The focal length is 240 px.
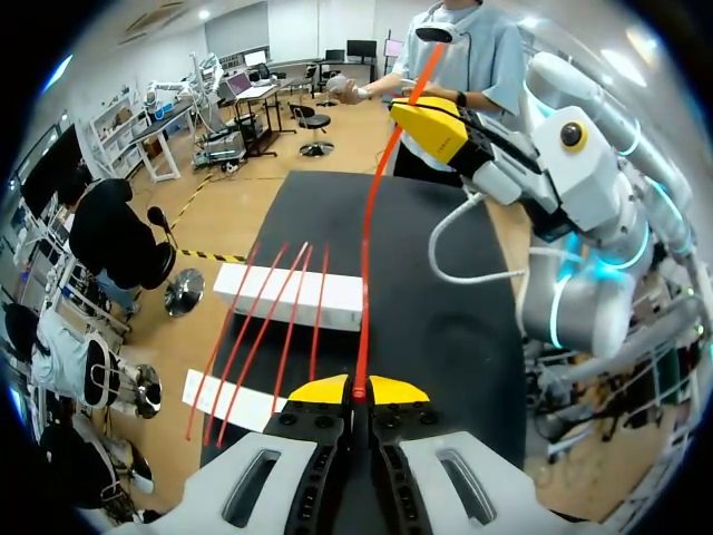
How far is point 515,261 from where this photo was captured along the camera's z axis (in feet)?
5.306

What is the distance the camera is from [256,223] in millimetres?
1662

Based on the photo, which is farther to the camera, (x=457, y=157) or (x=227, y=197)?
(x=227, y=197)

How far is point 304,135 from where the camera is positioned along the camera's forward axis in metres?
2.464

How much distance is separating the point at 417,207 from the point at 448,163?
565mm

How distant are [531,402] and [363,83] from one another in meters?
5.024

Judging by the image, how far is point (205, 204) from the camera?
1784mm

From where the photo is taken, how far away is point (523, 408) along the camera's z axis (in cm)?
37.5

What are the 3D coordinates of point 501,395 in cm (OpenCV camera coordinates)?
(30.2, 25.8, 39.7)

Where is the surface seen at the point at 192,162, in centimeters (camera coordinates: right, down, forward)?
(-204.8, -137.0, 205.7)

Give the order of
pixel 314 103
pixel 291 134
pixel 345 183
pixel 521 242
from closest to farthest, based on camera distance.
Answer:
pixel 345 183, pixel 521 242, pixel 291 134, pixel 314 103

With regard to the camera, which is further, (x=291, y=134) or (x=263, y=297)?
(x=291, y=134)

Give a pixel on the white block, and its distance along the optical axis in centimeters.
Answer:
(293, 294), 38.3 centimeters

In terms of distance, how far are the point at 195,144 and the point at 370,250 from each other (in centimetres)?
342.7

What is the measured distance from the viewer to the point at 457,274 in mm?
552

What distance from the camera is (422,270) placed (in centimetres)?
55.4

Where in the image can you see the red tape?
(368, 212)

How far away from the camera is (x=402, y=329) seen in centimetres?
47.5

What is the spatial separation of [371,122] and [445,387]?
3275mm
